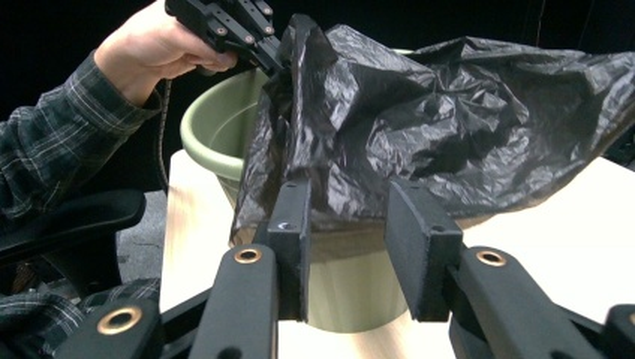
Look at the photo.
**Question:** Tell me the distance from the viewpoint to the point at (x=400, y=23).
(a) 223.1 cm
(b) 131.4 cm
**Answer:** b

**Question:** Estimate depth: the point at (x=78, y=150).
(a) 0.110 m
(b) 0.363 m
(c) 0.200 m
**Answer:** b

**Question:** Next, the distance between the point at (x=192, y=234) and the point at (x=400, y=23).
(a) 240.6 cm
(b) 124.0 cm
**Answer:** b

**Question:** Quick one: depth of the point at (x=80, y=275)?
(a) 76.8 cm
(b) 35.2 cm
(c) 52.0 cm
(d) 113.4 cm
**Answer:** c

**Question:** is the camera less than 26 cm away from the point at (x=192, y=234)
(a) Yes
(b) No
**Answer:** b

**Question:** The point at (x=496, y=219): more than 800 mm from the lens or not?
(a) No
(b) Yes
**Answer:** a

